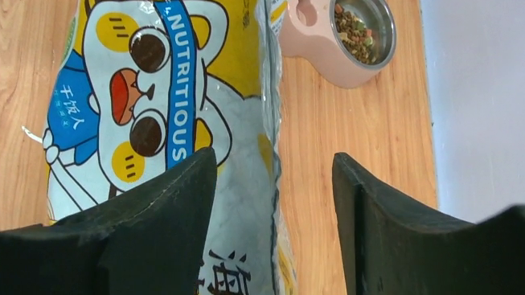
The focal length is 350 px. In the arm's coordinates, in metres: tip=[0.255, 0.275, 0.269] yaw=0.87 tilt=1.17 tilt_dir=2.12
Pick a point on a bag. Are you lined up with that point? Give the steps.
Bag: at (166, 89)
Where the gripper would land if lowered vertically: (267, 157)
Offset right in the image ≈ -0.030 m
Offset up in the image ≈ 0.040 m
Image right, in the arm's axes = (cos(yaw), sin(yaw)) = (cos(0.87), sin(0.87)) = (0.645, 0.764)
Image up, in the arm's axes = (-sin(yaw), cos(yaw)) = (-0.764, 0.645)
Move = offset right × image right + offset up × image up = -0.030 × (0.645, 0.764) + 0.040 × (-0.764, 0.645) = (-0.050, 0.003) m
Goal = tip + move = (0.255, 0.275) + (-0.050, 0.003) = (0.205, 0.278) m
Distance to move = √((-0.050)² + 0.003²) = 0.050 m
Lined up (within 0.02 m)? 0.050 ≥ 0.02, so no
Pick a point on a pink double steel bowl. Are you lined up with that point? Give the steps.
Pink double steel bowl: at (310, 41)
Where the gripper would land if lowered vertically: (267, 157)
Offset right in the image ≈ 0.192 m
Offset up in the image ≈ 0.169 m
Image right, in the arm's axes = (cos(yaw), sin(yaw)) = (cos(0.87), sin(0.87)) = (0.645, 0.764)
Image up, in the arm's axes = (-sin(yaw), cos(yaw)) = (-0.764, 0.645)
Move = offset right × image right + offset up × image up = 0.192 × (0.645, 0.764) + 0.169 × (-0.764, 0.645) = (-0.005, 0.256) m
Goal = tip + move = (0.255, 0.275) + (-0.005, 0.256) = (0.250, 0.531) m
Distance to move = √((-0.005)² + 0.256²) = 0.256 m
Lined up (within 0.02 m)? 0.256 ≥ 0.02, so no
